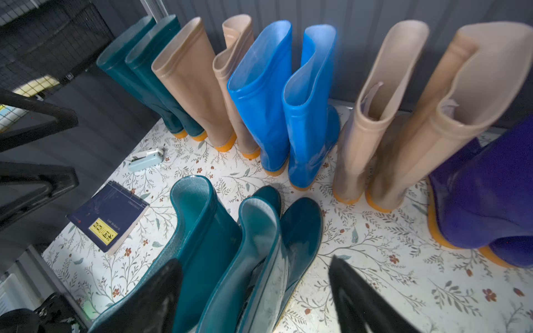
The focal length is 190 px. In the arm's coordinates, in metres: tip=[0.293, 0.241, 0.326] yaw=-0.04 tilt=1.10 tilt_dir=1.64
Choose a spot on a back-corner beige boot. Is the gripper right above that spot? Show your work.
Back-corner beige boot: at (404, 36)
Going straight down, the gripper lands at: (290, 296)
Error right in the picture ≈ 0.177 m
Error up in the picture ≈ 0.245 m
Picture right, in the arm's axes = (cos(yaw), sin(yaw)) = (cos(-0.04), sin(-0.04)) = (0.999, -0.040)
Picture up, in the arm's axes = (-sin(yaw), cos(yaw)) = (0.040, 0.999)
Move = error right × picture right + error up × picture up = 0.177 × (0.999, -0.040) + 0.245 × (0.040, 0.999) = (0.187, 0.238) m
New position = tip + move = (0.293, 0.241) + (0.187, 0.238) = (0.480, 0.479) m
Distance to move = √(0.187² + 0.238²) = 0.303 m
Lined up (within 0.02 m)? 0.303 ≥ 0.02, so no
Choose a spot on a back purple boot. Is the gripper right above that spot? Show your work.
Back purple boot: at (469, 219)
Going straight down, the gripper lands at: (290, 296)
Error right in the picture ≈ 0.270 m
Error up in the picture ≈ 0.087 m
Picture right, in the arm's axes = (cos(yaw), sin(yaw)) = (cos(-0.04), sin(-0.04)) = (0.999, -0.040)
Picture up, in the arm's axes = (-sin(yaw), cos(yaw)) = (0.040, 0.999)
Move = error right × picture right + error up × picture up = 0.270 × (0.999, -0.040) + 0.087 × (0.040, 0.999) = (0.273, 0.076) m
New position = tip + move = (0.293, 0.241) + (0.273, 0.076) = (0.566, 0.317) m
Distance to move = √(0.273² + 0.076²) = 0.283 m
Lined up (within 0.02 m)? 0.283 ≥ 0.02, so no
